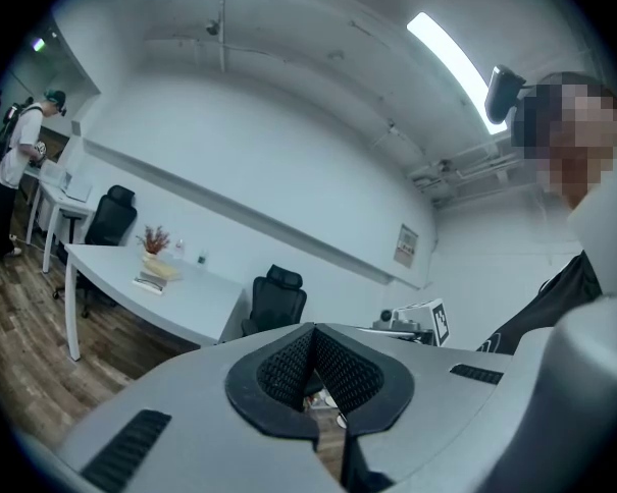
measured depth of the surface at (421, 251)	83.2 inches
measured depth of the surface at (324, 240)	62.5 inches
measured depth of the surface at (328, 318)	67.8 inches
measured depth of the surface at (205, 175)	48.5 inches
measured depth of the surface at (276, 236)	62.4 inches
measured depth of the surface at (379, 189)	73.0 inches
